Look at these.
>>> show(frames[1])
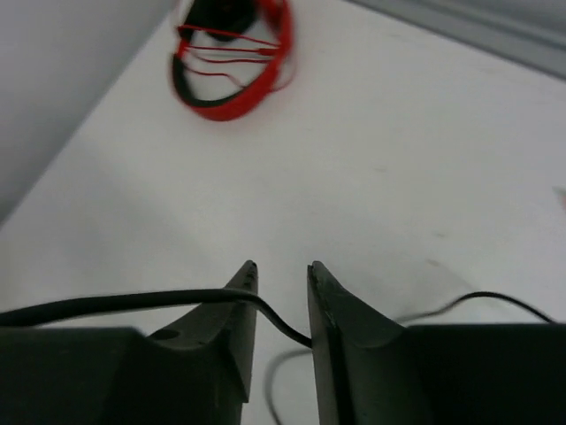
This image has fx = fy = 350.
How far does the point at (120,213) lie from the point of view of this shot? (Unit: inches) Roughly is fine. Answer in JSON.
{"value_in": 19}
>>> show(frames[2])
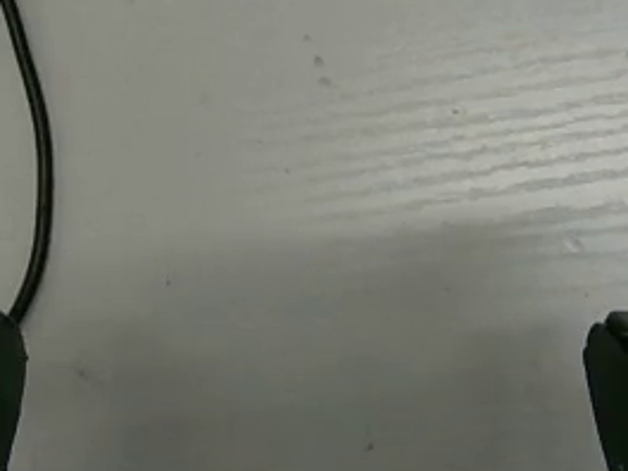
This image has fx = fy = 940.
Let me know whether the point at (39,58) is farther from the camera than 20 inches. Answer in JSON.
{"value": false}
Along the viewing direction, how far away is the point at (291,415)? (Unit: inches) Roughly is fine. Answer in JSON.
{"value_in": 8}
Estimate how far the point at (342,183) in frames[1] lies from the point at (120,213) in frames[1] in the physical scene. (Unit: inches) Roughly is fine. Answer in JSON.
{"value_in": 12}
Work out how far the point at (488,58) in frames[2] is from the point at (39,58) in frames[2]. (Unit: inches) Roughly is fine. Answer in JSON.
{"value_in": 4}
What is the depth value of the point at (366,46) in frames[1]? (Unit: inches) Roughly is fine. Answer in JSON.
{"value_in": 16}
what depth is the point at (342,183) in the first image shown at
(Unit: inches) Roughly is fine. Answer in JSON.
{"value_in": 15}
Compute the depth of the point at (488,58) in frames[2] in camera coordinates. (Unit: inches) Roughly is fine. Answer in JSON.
{"value_in": 8}
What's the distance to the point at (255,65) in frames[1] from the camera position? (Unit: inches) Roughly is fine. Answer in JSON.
{"value_in": 18}
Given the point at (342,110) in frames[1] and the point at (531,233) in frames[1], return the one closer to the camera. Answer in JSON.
{"value": "point at (531,233) in frames[1]"}
